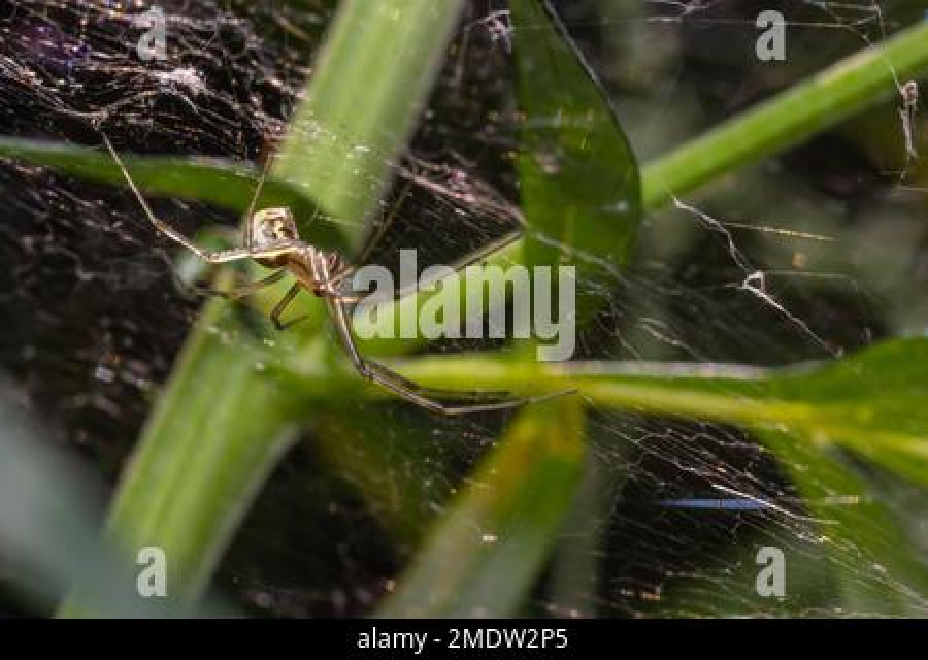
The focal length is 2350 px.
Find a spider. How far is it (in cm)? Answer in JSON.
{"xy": [314, 279], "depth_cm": 11.6}
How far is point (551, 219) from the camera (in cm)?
10.9
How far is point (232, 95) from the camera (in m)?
0.118
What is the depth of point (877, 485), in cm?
10.6
